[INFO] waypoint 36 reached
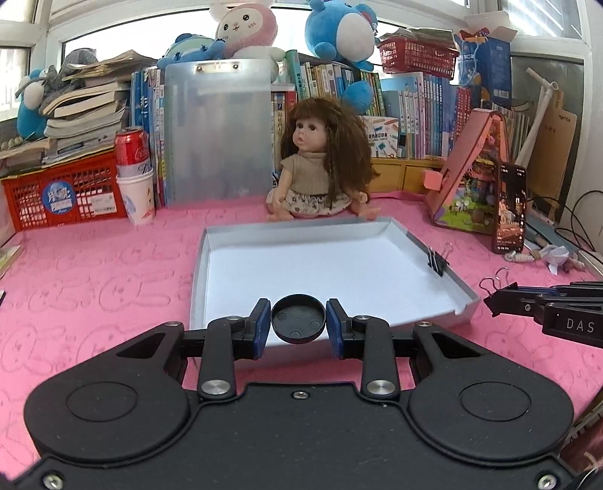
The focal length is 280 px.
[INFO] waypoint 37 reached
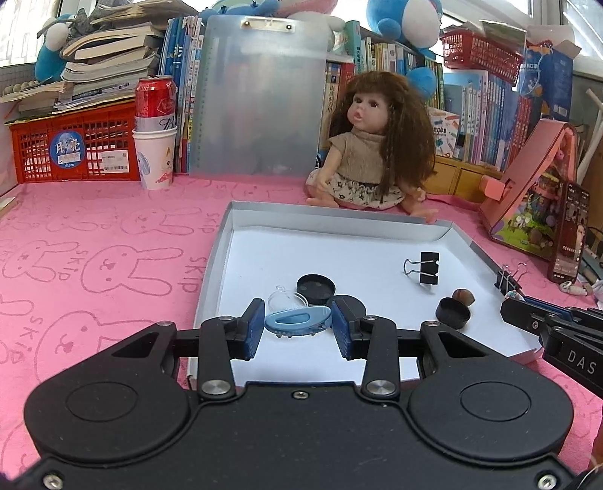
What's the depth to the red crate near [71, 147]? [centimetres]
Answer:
39.9
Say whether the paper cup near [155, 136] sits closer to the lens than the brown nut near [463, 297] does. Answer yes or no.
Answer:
No
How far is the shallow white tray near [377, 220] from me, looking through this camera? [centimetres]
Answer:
34.4
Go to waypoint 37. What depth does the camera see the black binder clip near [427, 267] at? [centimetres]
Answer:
27.1
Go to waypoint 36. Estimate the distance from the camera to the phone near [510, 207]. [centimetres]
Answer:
41.2
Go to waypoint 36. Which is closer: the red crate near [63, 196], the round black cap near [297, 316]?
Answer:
round black cap
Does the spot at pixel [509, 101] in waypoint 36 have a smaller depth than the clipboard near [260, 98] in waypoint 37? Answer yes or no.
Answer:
No
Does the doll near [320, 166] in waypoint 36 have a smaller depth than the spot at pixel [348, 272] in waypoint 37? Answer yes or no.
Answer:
No
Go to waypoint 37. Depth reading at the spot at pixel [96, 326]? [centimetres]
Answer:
17.0
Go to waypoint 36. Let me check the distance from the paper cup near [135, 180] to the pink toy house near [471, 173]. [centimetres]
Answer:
63.4
